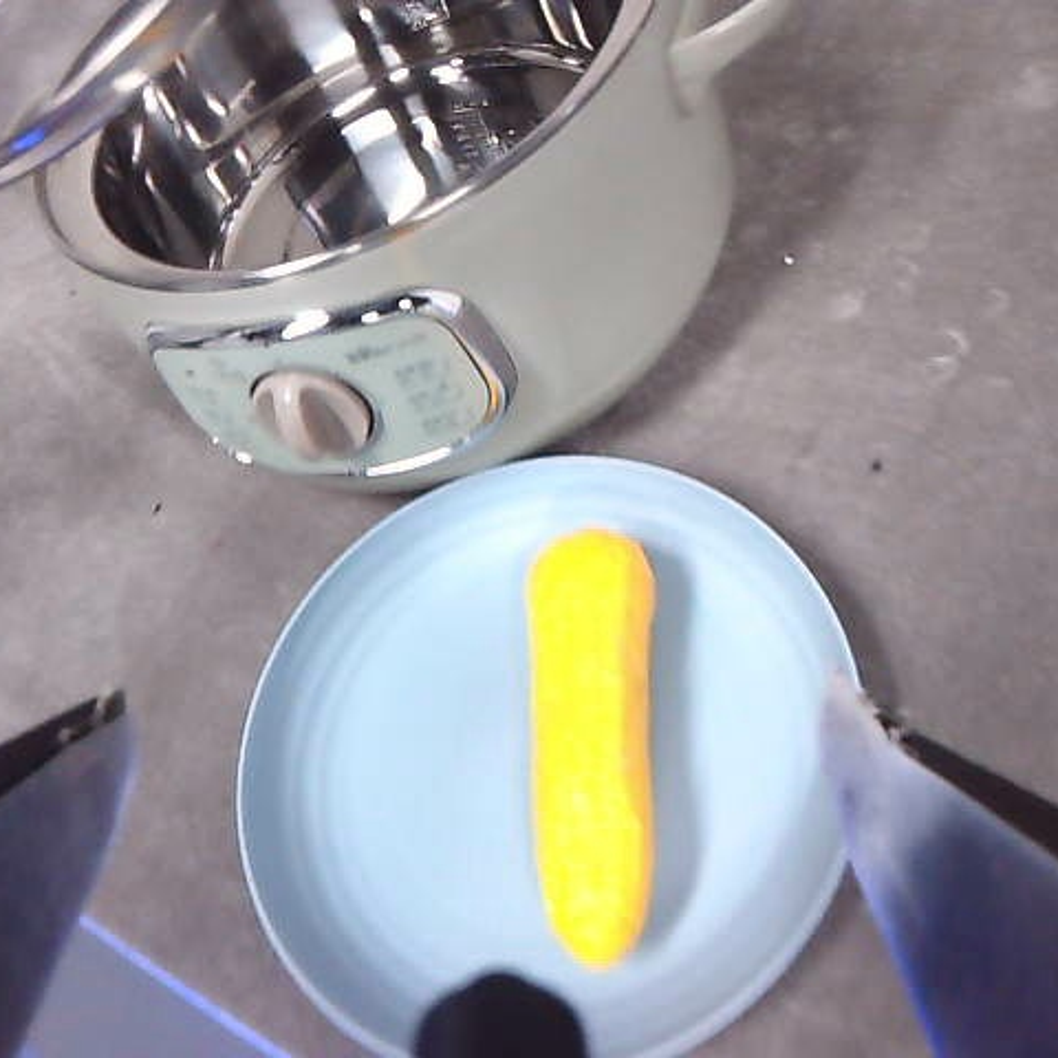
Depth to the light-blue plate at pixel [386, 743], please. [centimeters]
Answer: Approx. 35 cm.
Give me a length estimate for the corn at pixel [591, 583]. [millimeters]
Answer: Approx. 129 mm.
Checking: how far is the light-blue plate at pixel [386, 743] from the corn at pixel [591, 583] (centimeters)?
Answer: Approx. 10 cm.
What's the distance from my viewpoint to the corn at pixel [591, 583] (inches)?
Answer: Approx. 12 in.
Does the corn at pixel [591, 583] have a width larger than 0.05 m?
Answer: No.
